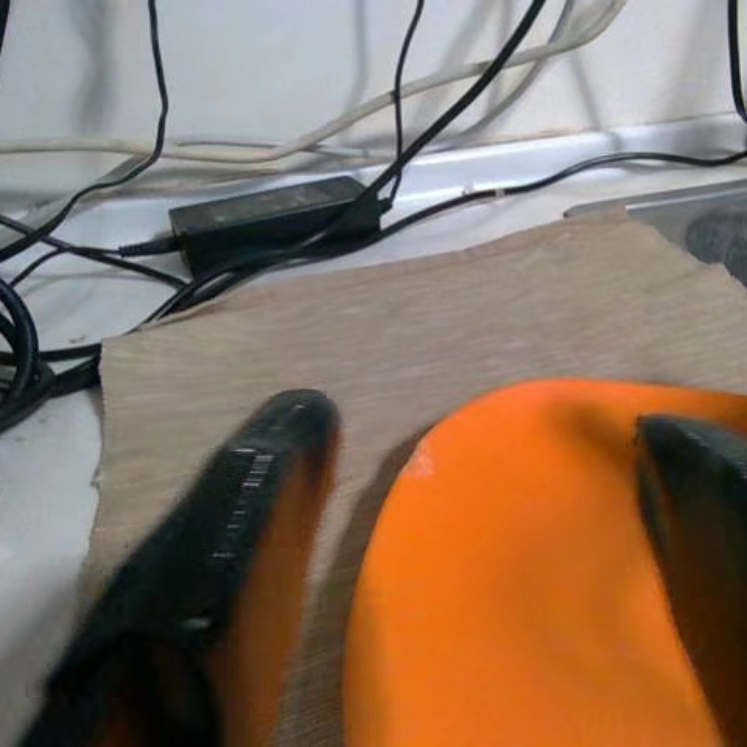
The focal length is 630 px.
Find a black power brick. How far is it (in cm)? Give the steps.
Position in the image: (259, 224)
Endpoints: (177, 244), (382, 203)
Size in the image = sqrt((382 - 177)**2 + (244 - 203)**2) = 209 px
Real size ~ 14.0 cm
Depth = focal length * real size / size in the image = 630 * 14.0 / 209 = 42.2 cm
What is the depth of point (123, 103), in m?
0.412
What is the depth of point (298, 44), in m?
0.428
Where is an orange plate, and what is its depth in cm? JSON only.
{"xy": [511, 621], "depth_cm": 18.1}
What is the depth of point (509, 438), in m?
0.244
